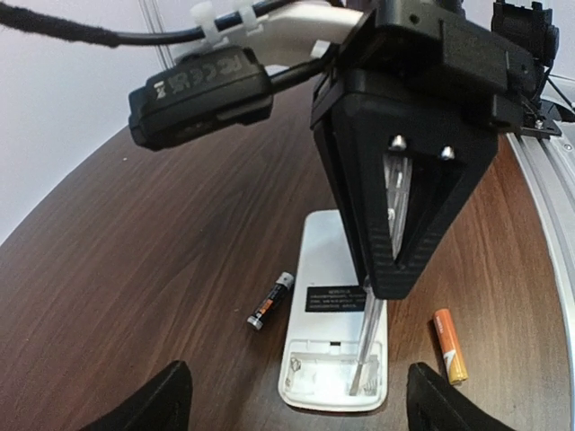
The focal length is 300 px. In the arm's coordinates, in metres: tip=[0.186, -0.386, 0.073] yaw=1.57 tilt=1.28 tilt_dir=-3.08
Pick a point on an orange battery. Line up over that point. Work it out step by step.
Orange battery: at (455, 368)
Spot straight below the gripper: (320, 414)
Error right in the image ≈ 0.072 m
Error up in the image ≈ 0.012 m
Image right, in the arm's axes = (cos(yaw), sin(yaw)) = (cos(1.57), sin(1.57)) = (0.001, 1.000)
Image up, in the arm's axes = (-sin(yaw), cos(yaw)) = (-1.000, 0.001)
Move = error right × image right + error up × image up = 0.072 × (0.001, 1.000) + 0.012 × (-1.000, 0.001) = (-0.012, 0.072) m
New position = tip + move = (0.186, -0.386) + (-0.012, 0.072) = (0.174, -0.314) m
Length of the move = √((-0.012)² + 0.072²) = 0.073 m
Lined up before the move (within 0.02 m)? 0.073 ≥ 0.02, so no
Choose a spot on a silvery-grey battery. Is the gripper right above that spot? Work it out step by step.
Silvery-grey battery: at (282, 287)
Spot straight below the gripper: (320, 414)
Error right in the image ≈ -0.020 m
Error up in the image ≈ 0.080 m
Image right, in the arm's axes = (cos(yaw), sin(yaw)) = (cos(1.57), sin(1.57)) = (0.001, 1.000)
Image up, in the arm's axes = (-sin(yaw), cos(yaw)) = (-1.000, 0.001)
Move = error right × image right + error up × image up = -0.020 × (0.001, 1.000) + 0.080 × (-1.000, 0.001) = (-0.080, -0.020) m
New position = tip + move = (0.186, -0.386) + (-0.080, -0.020) = (0.106, -0.406) m
Length of the move = √((-0.080)² + (-0.020)²) = 0.082 m
Lined up (within 0.02 m)? 0.082 ≥ 0.02, so no
